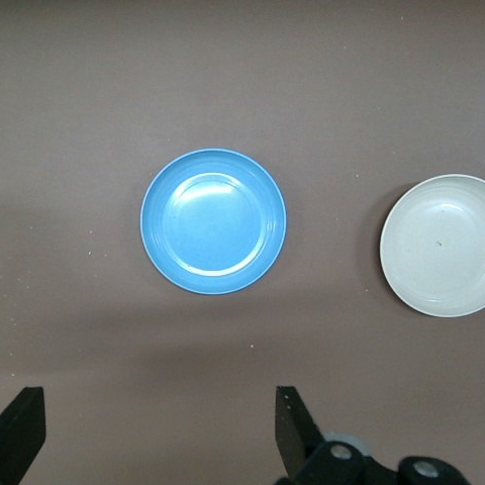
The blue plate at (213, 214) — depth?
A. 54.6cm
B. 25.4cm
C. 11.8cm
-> A.
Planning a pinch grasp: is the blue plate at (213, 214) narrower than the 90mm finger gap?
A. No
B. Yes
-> A.
